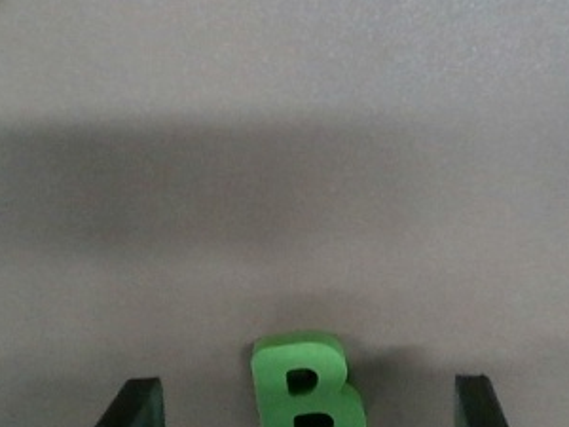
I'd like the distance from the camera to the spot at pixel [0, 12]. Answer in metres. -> 0.170 meters
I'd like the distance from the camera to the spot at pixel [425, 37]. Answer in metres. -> 0.165 meters
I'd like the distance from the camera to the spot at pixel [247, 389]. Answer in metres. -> 0.186 meters
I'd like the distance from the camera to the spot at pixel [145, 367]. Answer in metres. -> 0.186 meters
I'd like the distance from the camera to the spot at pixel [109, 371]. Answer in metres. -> 0.186 meters
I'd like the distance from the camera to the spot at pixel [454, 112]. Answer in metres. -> 0.169 meters
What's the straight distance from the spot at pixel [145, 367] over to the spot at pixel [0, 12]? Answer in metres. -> 0.090 meters
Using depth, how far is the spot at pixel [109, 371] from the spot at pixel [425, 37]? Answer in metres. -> 0.110 meters
